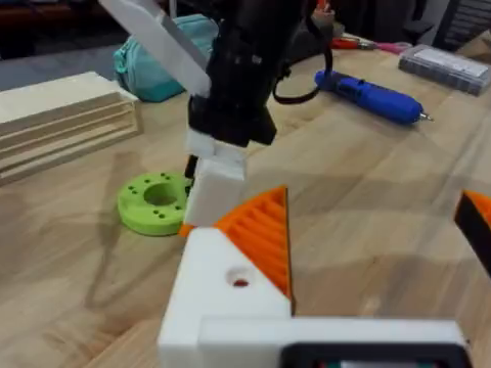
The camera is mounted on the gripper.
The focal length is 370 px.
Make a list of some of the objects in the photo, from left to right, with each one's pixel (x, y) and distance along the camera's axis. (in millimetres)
teal pouch: [136, 71]; 551 mm
green plastic ring: [149, 204]; 378 mm
blue electric screwdriver: [399, 107]; 605 mm

